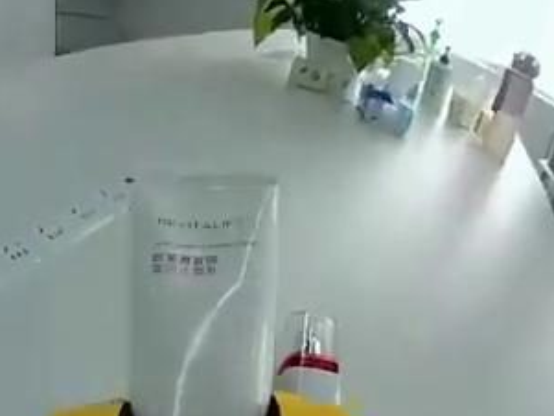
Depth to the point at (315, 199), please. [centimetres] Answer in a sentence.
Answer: The point at (315, 199) lies at roughly 47 centimetres from the camera.
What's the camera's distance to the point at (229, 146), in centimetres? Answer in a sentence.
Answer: The point at (229, 146) lies at roughly 53 centimetres from the camera.
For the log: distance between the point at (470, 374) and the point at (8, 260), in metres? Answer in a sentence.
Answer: The real-world distance between the point at (470, 374) and the point at (8, 260) is approximately 0.42 metres.
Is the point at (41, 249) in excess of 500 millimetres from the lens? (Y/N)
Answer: N
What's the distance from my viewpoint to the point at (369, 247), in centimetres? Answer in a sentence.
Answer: The depth of the point at (369, 247) is 41 centimetres.
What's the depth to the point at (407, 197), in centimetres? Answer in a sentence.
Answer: From where the picture was taken, the point at (407, 197) is about 53 centimetres away.
